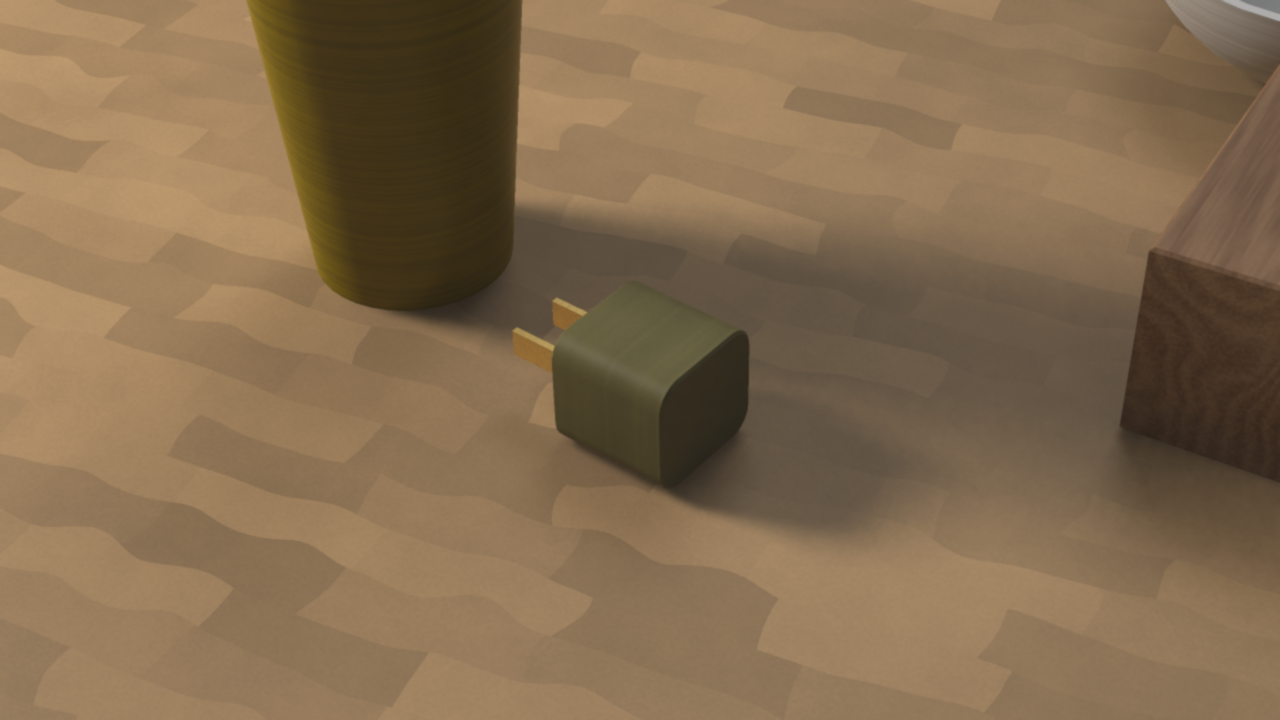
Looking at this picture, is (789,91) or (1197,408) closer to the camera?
(1197,408)

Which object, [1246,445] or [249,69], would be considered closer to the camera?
[1246,445]

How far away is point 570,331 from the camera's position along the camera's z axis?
40.9 centimetres

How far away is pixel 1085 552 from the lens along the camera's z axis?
39.7 centimetres

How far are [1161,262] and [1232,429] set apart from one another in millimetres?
39

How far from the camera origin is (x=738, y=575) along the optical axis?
39.4 cm

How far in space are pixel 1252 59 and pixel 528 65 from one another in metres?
0.183

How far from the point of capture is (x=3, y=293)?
1.536 feet

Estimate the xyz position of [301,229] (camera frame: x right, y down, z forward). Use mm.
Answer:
(-80, -31, 485)

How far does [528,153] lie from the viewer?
50.9 cm

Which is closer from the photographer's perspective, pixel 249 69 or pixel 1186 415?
pixel 1186 415

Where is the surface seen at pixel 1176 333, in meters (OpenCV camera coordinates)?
(0.105, -0.005, 0.403)

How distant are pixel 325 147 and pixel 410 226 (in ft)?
0.084

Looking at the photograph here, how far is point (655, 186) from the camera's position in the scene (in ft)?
1.628

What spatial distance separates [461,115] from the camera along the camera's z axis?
428 mm

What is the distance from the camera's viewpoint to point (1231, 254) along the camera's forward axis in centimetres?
39.3

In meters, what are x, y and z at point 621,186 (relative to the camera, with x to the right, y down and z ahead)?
(-0.004, -0.042, 0.497)

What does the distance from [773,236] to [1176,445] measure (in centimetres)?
10.9

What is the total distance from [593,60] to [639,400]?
0.169 m

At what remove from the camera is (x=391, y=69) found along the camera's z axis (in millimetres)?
414

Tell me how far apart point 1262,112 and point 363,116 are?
7.39 inches
